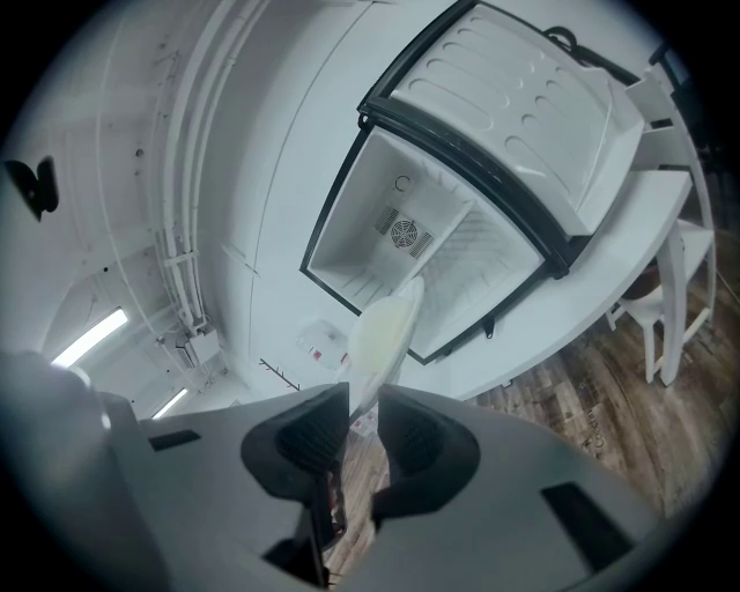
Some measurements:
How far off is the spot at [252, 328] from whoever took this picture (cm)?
202.4

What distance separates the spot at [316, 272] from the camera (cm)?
47.0

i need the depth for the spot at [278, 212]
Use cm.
112.2

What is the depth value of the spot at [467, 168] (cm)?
21.3

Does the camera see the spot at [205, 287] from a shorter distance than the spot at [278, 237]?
No.

